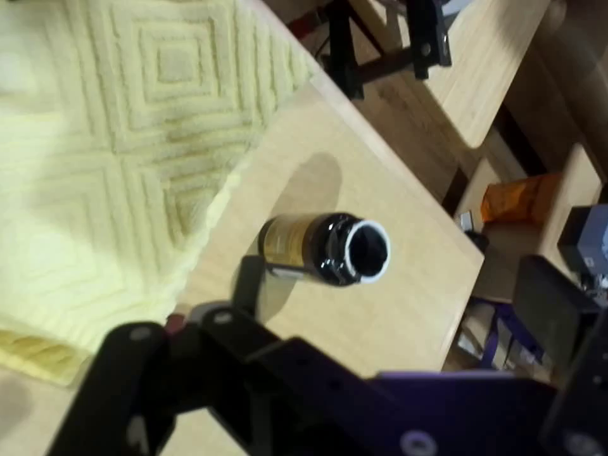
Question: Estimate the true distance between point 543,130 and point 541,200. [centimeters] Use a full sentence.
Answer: The straight-line distance between point 543,130 and point 541,200 is 32.7 centimeters.

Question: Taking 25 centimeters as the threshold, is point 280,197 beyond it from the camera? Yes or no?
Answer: yes

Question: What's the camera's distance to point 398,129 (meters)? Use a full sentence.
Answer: The depth of point 398,129 is 1.473 meters.

